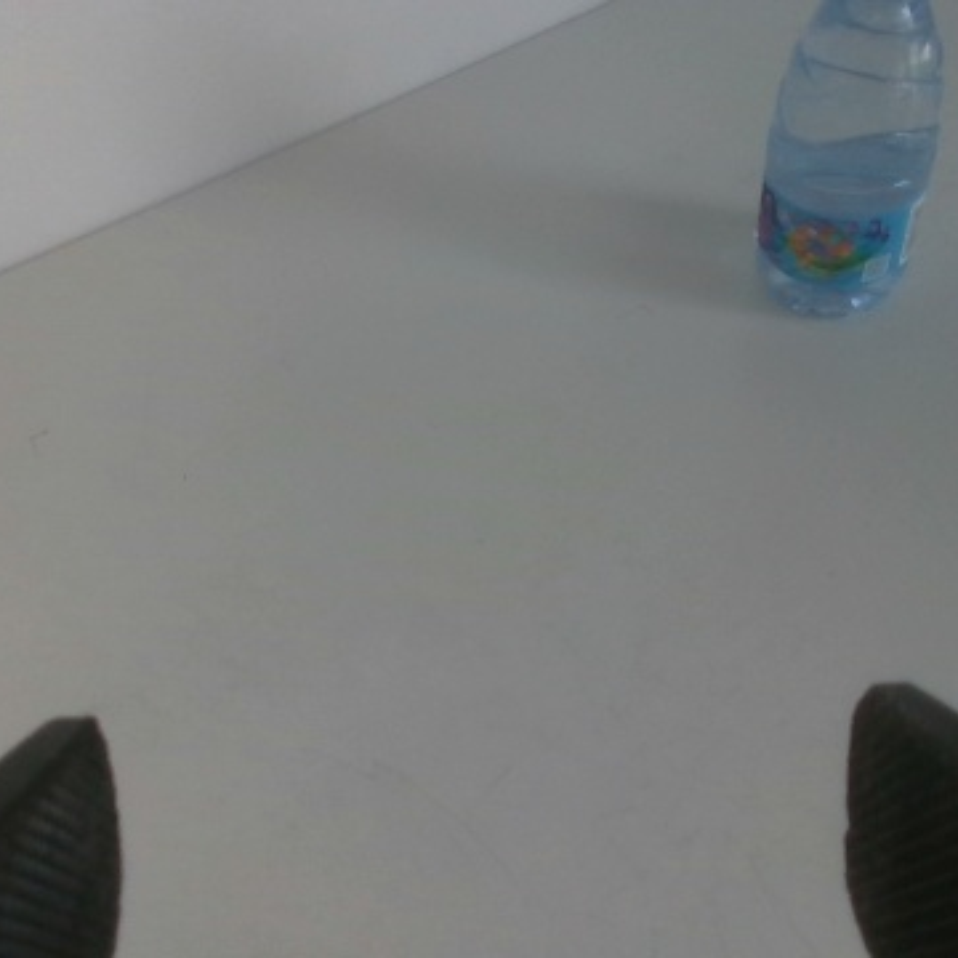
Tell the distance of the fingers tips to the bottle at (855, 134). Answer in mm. Approximately 389 millimetres.
